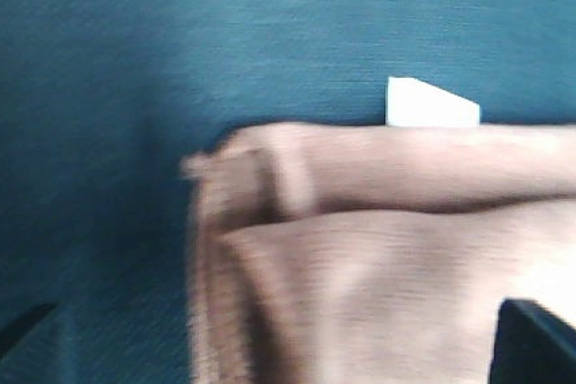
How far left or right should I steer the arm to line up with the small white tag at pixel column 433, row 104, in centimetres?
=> right 4.4
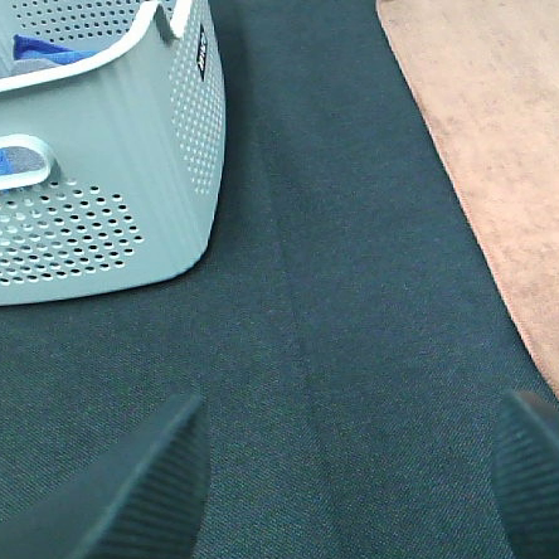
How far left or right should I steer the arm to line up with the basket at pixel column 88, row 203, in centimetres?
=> left 16.2
